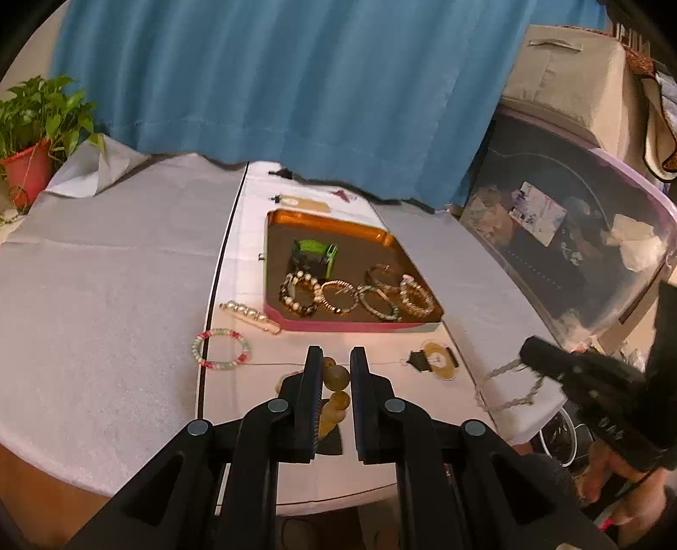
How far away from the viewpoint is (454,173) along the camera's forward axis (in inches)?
26.53

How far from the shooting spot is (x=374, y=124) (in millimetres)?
556

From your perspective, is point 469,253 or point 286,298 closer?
point 286,298

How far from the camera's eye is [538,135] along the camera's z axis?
0.47 meters

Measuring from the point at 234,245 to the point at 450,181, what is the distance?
62.5cm

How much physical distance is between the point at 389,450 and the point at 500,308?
1.686 ft

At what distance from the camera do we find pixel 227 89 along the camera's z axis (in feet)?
1.50

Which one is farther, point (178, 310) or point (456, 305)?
point (456, 305)

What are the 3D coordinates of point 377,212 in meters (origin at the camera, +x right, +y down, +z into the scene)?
(0.097, -0.156, 0.638)

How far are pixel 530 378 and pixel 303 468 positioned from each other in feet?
1.28

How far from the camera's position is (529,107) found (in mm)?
438

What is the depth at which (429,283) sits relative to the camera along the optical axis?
454 mm

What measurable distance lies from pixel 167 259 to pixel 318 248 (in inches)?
8.47

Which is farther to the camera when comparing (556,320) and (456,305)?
(556,320)

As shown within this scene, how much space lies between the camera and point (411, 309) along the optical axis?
37.2cm

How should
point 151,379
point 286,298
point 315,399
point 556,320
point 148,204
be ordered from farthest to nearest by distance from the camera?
1. point 556,320
2. point 148,204
3. point 286,298
4. point 151,379
5. point 315,399

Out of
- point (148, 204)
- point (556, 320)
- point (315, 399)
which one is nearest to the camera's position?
point (315, 399)

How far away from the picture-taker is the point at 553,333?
1.523 feet

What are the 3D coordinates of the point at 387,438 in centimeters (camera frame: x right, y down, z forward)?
(1.5, 4.9, 6.7)

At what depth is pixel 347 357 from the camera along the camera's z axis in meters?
0.28

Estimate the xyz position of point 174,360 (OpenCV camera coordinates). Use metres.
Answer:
(-0.156, 0.080, 0.206)

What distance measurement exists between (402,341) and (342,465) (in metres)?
0.18

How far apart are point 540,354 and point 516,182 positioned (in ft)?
2.11
